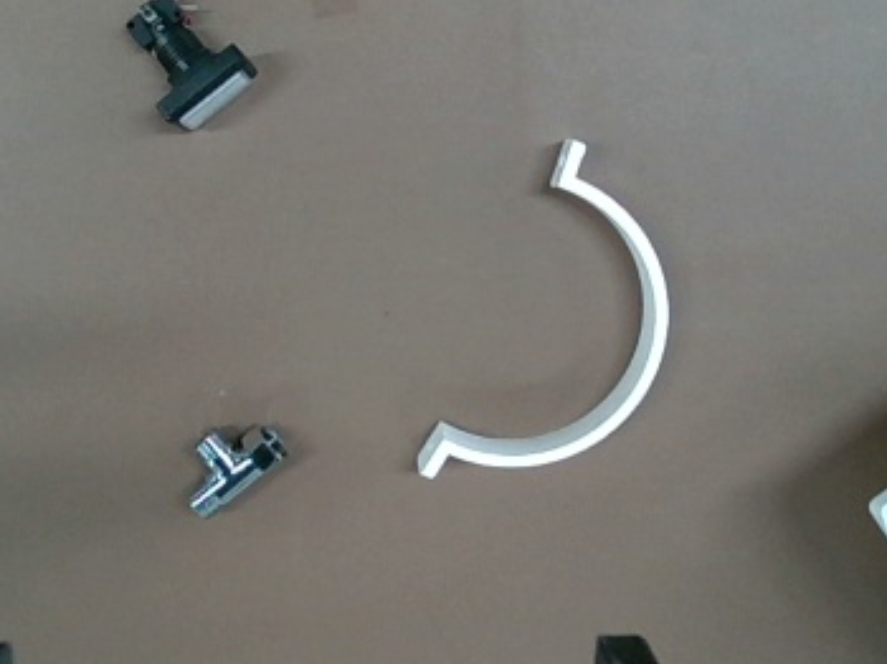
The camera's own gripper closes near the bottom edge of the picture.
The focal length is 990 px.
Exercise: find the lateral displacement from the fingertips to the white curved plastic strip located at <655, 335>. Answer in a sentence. Relative to the jaws, the side-to-side position of the white curved plastic strip located at <655, 335> is 15.8 cm to the right.
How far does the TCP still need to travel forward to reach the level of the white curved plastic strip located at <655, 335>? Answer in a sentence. The axial distance from the jaws to the white curved plastic strip located at <655, 335> is 35.4 cm.
